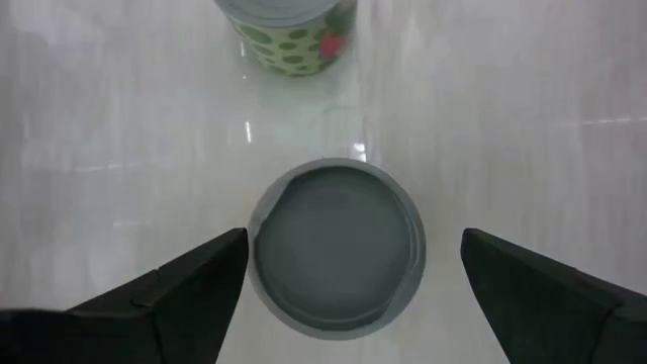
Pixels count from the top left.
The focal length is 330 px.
The vector from the surface at 327,247 to the surface at 219,310 has a length of 47 millimetres.
The additional distance from the camera to the surface at 614,118, beyond the surface at 219,310, is 86 millimetres.
The estimated depth of the surface at 7,178 from the camera is 175 millimetres.
Looking through the camera, the surface at 342,66 is about 172 millimetres away.
Seen from the camera, the surface at 327,247 lies at a depth of 121 millimetres.
The surface at 517,123 has a depth from the camera of 172 millimetres.
